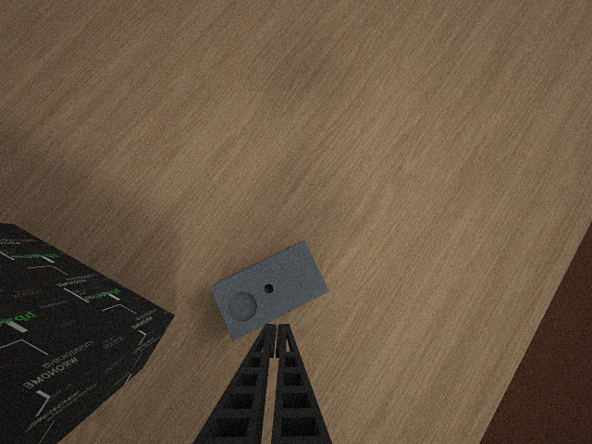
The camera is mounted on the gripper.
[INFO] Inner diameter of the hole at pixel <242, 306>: 0.022m
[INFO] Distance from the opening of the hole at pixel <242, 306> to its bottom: 0.004m
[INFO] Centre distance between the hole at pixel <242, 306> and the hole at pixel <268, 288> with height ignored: 0.023m
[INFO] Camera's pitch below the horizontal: 83 deg
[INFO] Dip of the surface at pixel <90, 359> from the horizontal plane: 90 deg
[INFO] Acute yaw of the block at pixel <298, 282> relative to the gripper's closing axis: 25 deg
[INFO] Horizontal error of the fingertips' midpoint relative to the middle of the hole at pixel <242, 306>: 0.028m
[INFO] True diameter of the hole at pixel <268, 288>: 0.007m
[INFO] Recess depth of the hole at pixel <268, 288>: 0.014m
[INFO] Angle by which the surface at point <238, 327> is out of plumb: 90 deg
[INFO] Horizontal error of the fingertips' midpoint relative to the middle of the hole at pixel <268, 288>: 0.012m
